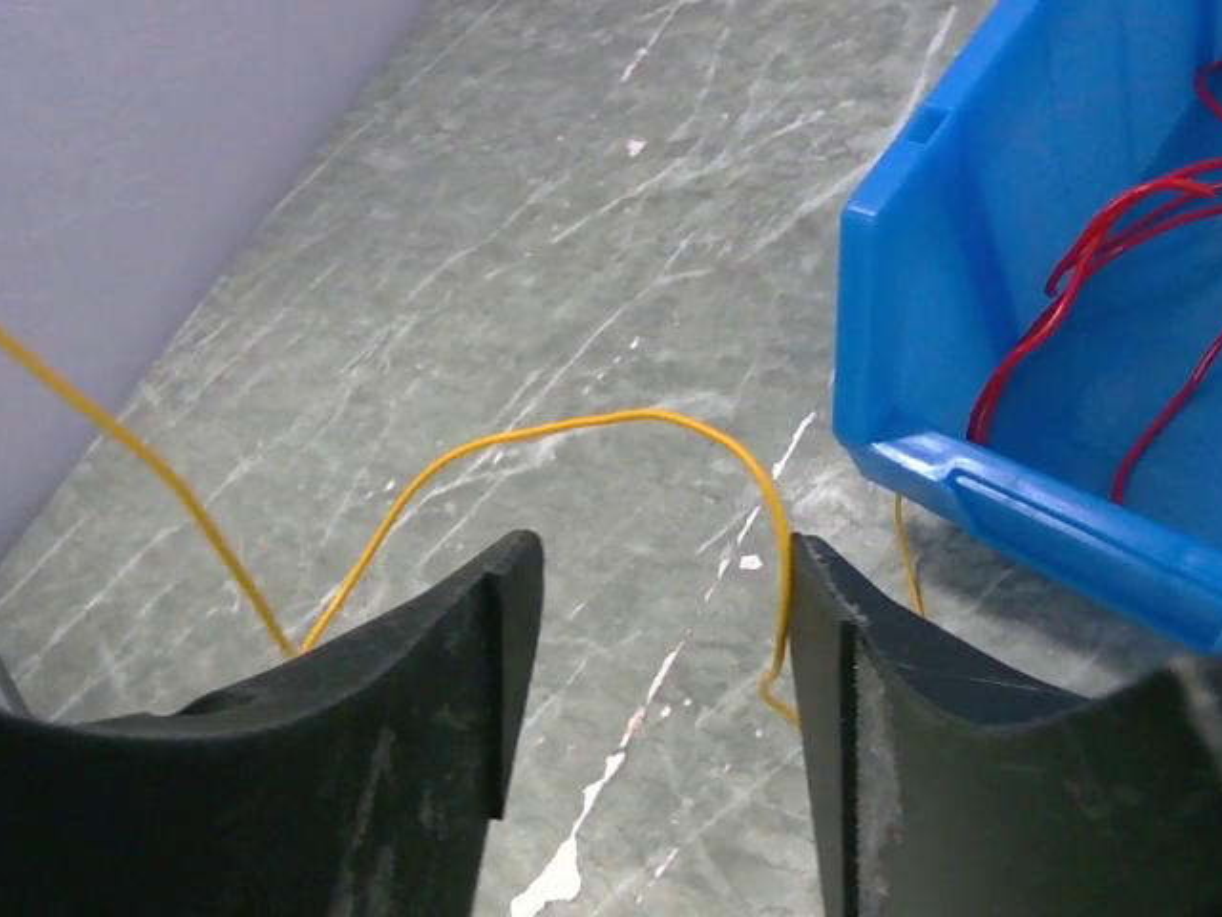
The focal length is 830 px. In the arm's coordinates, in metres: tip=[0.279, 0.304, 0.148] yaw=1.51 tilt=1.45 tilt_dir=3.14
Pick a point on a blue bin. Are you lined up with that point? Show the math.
Blue bin: pixel (1058, 115)
Going straight down, the gripper lands at: (871, 732)
Gap right in the image ≈ 0.094 m
Gap up in the image ≈ 0.149 m
Image right, in the arm's axes = (cos(yaw), sin(yaw)) = (cos(1.51), sin(1.51)) = (0.061, 0.998)
Image up, in the arm's axes = (-sin(yaw), cos(yaw)) = (-0.998, 0.061)
Move = gap right × image right + gap up × image up = 0.094 × (0.061, 0.998) + 0.149 × (-0.998, 0.061) = (-0.143, 0.103) m
Goal = tip + move = (0.279, 0.304) + (-0.143, 0.103) = (0.136, 0.407) m
Length of the move = √((-0.143)² + 0.103²) = 0.176 m
Lined up (within 0.02 m)? 0.176 ≥ 0.02, so no
